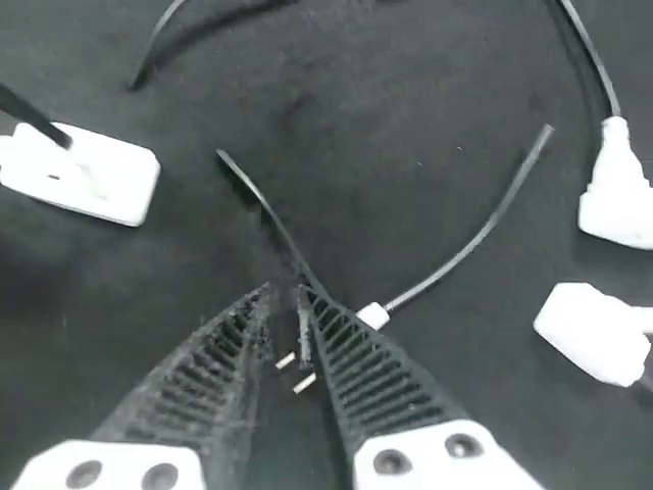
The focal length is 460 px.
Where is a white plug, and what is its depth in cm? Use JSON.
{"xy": [617, 198], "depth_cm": 22.4}
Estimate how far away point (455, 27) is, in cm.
24.1
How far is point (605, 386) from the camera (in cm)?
23.5
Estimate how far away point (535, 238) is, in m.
0.236
